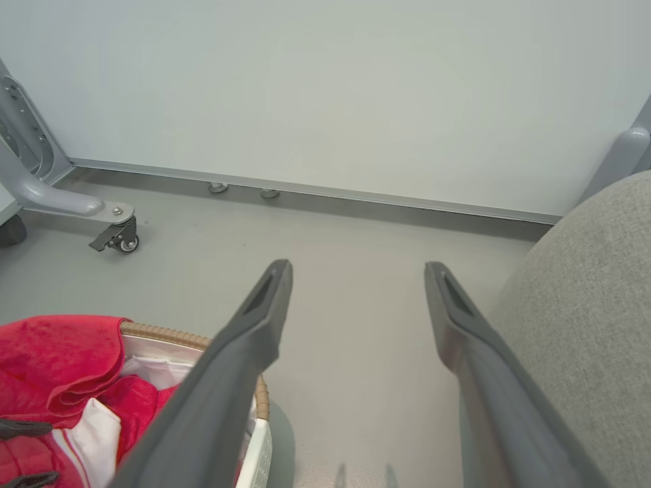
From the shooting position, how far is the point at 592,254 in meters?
0.190

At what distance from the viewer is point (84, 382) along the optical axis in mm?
310

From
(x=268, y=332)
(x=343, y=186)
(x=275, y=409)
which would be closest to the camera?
(x=268, y=332)

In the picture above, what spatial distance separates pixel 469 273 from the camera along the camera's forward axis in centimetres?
52.6

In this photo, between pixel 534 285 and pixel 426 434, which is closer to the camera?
pixel 534 285

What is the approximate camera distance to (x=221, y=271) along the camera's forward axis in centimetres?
55.8

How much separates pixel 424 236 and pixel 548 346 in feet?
1.299

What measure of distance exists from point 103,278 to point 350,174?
17.33 inches

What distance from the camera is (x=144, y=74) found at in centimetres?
50.2

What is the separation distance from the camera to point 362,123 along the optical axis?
0.474 m

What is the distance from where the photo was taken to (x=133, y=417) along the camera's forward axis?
0.324m

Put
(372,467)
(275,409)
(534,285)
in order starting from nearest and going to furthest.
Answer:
(534,285), (372,467), (275,409)

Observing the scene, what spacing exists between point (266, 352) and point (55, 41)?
651mm

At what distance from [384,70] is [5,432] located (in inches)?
20.23

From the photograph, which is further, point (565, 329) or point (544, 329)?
point (544, 329)

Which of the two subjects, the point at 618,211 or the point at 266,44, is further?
the point at 266,44

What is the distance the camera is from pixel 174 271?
0.563 m

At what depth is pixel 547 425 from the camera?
0.180 ft

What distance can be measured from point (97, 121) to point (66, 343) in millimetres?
428

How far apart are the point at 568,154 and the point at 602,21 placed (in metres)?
0.163

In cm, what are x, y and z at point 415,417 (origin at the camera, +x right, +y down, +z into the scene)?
(10.7, 20.7, 38.8)

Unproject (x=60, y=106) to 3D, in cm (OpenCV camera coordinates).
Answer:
(-45.8, -23.8, 58.3)

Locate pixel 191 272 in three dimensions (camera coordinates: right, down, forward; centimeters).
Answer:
(-22.0, 4.7, 56.1)
